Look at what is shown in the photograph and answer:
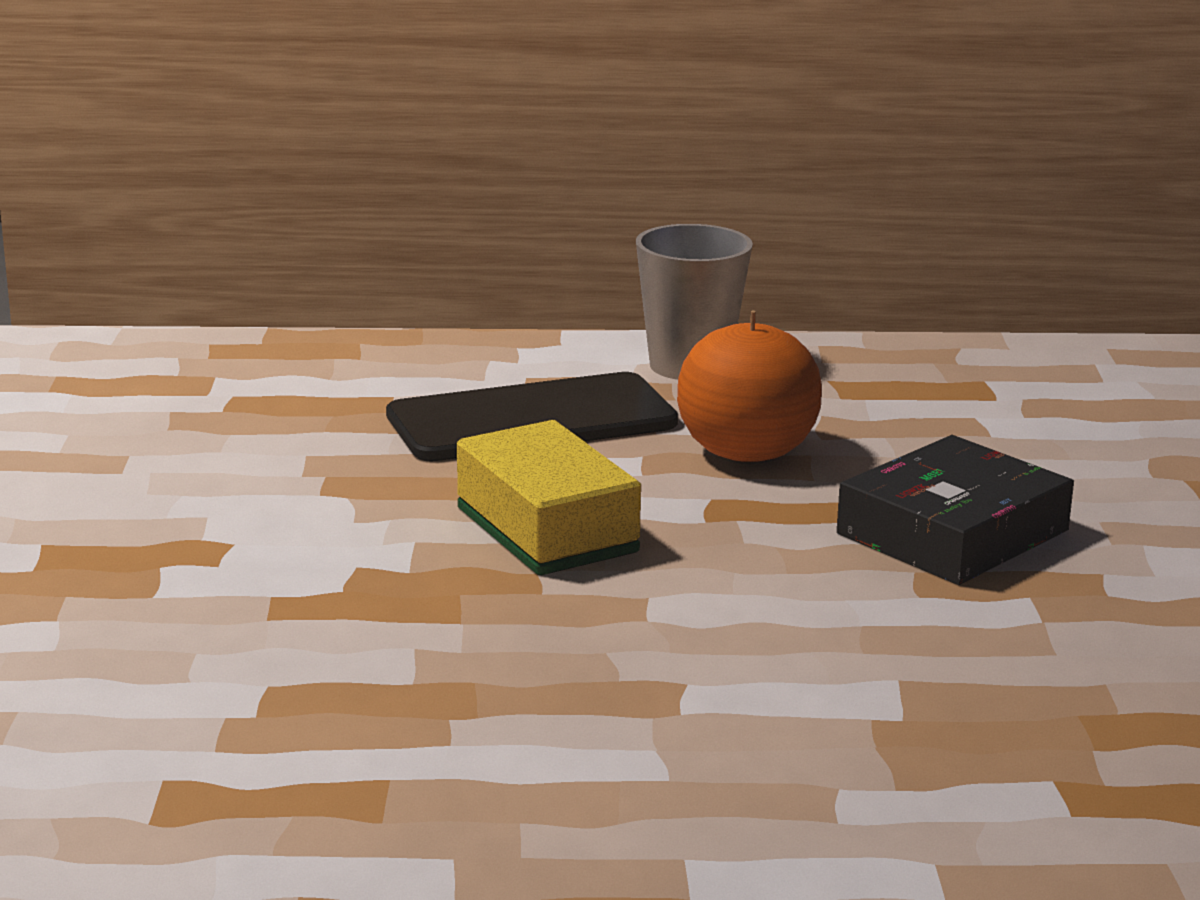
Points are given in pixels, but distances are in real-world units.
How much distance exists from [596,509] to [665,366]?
0.242 m

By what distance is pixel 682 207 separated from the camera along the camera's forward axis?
5.348 ft

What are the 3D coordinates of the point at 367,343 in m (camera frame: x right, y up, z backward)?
(-0.138, 0.063, -1.314)

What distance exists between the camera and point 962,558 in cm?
103.4

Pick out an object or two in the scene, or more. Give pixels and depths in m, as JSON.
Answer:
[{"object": "phone", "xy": [532, 403], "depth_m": 1.213}, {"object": "sponge", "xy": [548, 496], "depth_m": 1.034}]

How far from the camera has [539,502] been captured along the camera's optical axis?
1028 mm

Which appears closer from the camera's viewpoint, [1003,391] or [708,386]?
[708,386]

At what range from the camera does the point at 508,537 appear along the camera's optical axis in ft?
3.495

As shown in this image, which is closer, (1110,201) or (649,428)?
(649,428)

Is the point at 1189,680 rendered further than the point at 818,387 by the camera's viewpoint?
No

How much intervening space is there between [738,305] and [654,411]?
3.81 inches

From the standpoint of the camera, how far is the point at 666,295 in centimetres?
124.6

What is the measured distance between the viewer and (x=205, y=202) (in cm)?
162.0

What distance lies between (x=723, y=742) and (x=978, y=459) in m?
0.266

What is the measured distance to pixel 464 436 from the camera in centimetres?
117.0

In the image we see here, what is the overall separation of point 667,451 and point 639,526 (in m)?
0.123

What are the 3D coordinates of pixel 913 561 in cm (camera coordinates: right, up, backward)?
(14.9, -5.3, -105.6)

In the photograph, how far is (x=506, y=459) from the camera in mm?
1072
